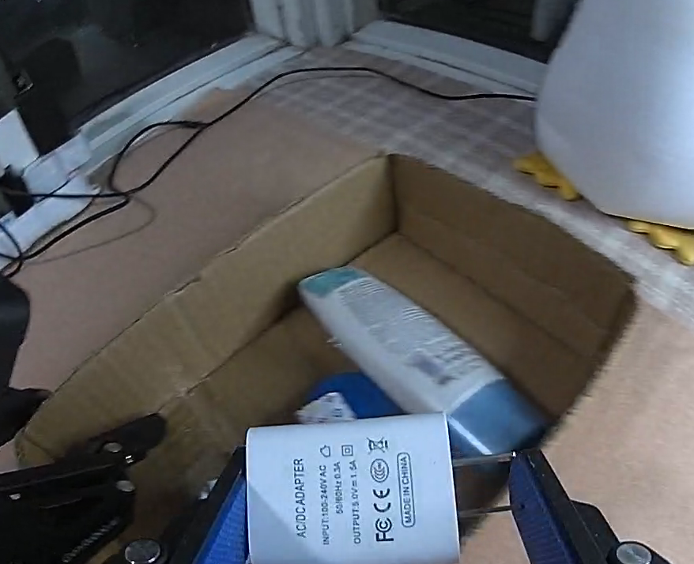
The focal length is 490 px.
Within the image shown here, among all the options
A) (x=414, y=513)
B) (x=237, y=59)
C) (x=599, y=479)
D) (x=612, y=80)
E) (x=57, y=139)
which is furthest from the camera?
(x=237, y=59)

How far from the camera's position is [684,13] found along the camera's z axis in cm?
19.5

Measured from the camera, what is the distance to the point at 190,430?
0.242m

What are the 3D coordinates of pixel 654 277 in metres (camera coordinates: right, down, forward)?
(0.199, -0.007, 0.272)

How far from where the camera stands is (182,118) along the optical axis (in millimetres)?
484

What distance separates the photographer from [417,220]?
0.973 feet

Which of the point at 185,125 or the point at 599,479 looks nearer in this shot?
the point at 599,479

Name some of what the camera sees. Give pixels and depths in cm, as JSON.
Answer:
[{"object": "box", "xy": [227, 329], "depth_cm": 26.1}]

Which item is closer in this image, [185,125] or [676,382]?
[676,382]

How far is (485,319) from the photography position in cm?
26.1

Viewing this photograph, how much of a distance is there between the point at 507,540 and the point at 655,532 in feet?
0.246

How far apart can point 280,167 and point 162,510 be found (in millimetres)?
278

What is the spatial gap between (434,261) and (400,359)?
9.7cm

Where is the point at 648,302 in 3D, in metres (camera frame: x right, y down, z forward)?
(0.185, 0.009, 0.259)

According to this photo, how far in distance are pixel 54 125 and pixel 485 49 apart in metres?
0.436

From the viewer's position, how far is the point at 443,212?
276mm

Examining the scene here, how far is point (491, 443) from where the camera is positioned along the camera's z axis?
183mm

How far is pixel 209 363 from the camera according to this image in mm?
263
